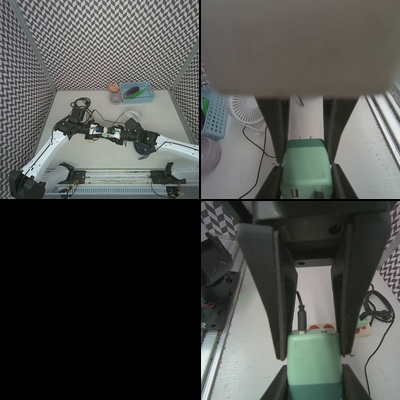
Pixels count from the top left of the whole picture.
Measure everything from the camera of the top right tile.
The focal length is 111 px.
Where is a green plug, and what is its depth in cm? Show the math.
Position in the image: (306, 172)
Edge pixels: (282, 168), (331, 168)
Apparent size = 331 - 282 = 49 px
True size ≈ 3.4 cm
Distance from the camera = focal length · true size / apparent size = 111 · 3.4 / 49 = 7.7 cm
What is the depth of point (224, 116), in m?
0.455
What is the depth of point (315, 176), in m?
0.073
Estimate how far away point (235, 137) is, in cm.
40.8
